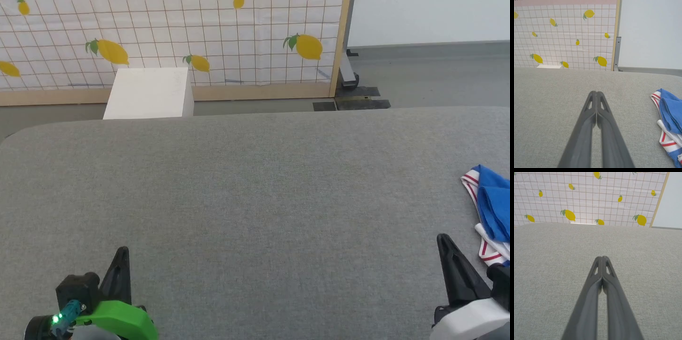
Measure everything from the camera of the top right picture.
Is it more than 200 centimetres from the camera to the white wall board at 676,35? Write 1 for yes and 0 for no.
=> 0
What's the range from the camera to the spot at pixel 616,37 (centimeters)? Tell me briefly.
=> Looks like 84.3 centimetres.
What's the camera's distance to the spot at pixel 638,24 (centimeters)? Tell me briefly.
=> Depth: 84.1 centimetres.
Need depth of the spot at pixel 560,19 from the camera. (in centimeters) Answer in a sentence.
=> The spot at pixel 560,19 sits about 77.1 centimetres away.
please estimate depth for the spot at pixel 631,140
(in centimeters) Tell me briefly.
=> Looks like 23.9 centimetres.
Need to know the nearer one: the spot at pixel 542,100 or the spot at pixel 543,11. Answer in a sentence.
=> Pretty sure it's the spot at pixel 542,100.
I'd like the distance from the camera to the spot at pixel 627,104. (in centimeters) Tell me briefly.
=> 32.1 centimetres or so.
